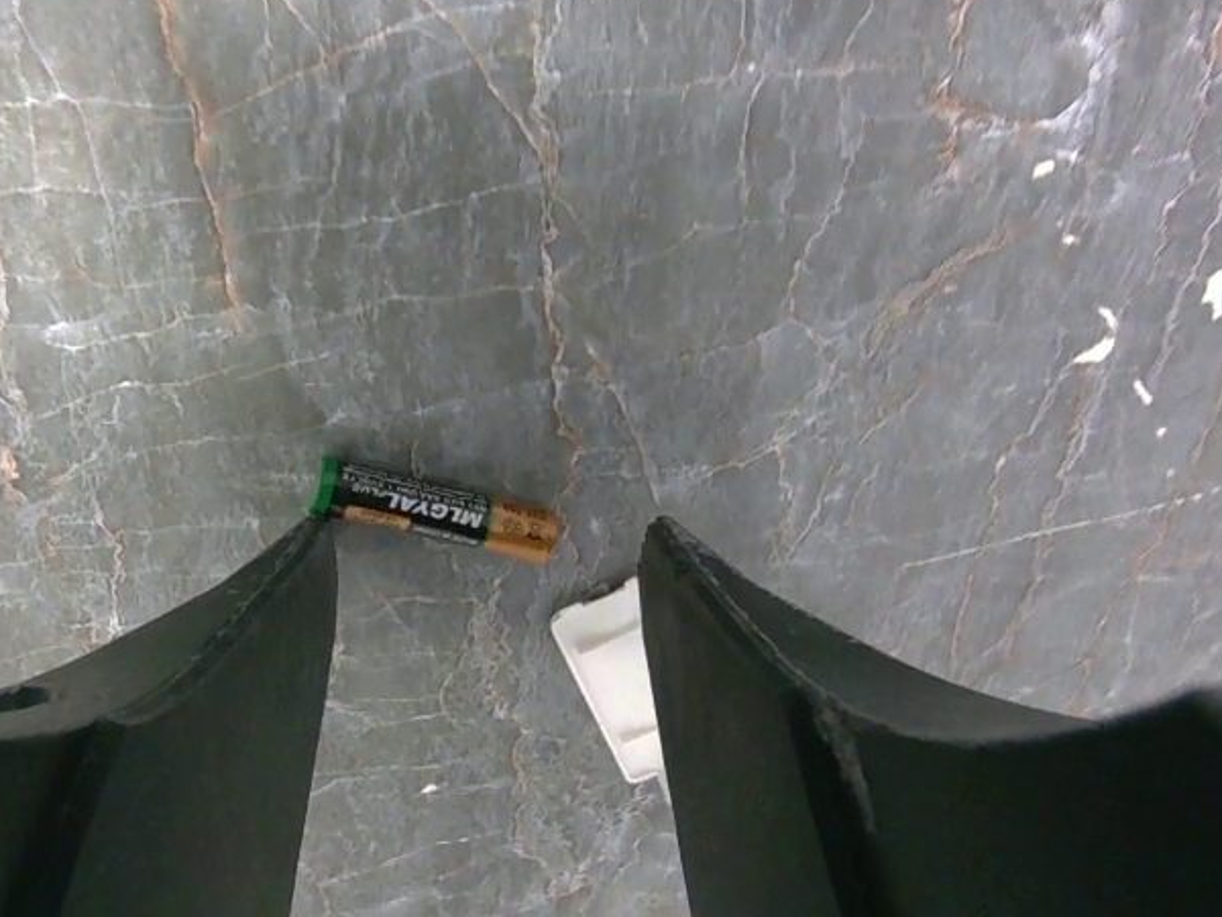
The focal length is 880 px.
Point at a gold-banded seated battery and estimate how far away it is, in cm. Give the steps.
Position in the image: (365, 494)
Opposite edges: (318, 485), (556, 537)
Span in pixels = √((556 - 318)² + (537 - 485)²) = 244 px
Actual span ≈ 4.3 cm
Depth = focal length · actual span / span in pixels = 880 · 4.3 / 244 = 15.5 cm
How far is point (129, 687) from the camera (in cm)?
7.7
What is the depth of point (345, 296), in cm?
13.3
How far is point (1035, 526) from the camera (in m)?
0.186
